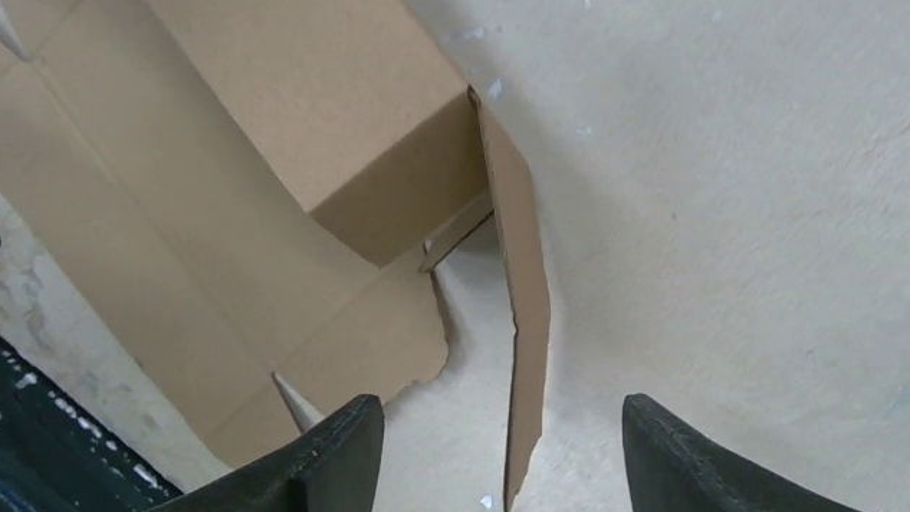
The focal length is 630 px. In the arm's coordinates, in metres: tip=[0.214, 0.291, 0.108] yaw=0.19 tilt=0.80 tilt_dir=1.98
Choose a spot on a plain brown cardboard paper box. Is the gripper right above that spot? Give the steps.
Plain brown cardboard paper box: pixel (235, 296)
Going straight down, the gripper lands at: (558, 351)
Offset right in the image ~ -0.141 m
Offset up in the image ~ 0.020 m
Image right, in the arm's axes = (cos(yaw), sin(yaw)) = (cos(0.19), sin(0.19)) = (0.982, 0.189)
Image up, in the arm's axes = (-sin(yaw), cos(yaw)) = (-0.189, 0.982)
Move = offset right * image right + offset up * image up = -0.141 * (0.982, 0.189) + 0.020 * (-0.189, 0.982) = (-0.142, -0.007) m
Target = tip + move = (0.214, 0.291) + (-0.142, -0.007) = (0.072, 0.284) m
Distance to move = sqrt((-0.142)**2 + (-0.007)**2) = 0.142 m
Lined up (within 0.02 m)? 0.142 >= 0.02, so no
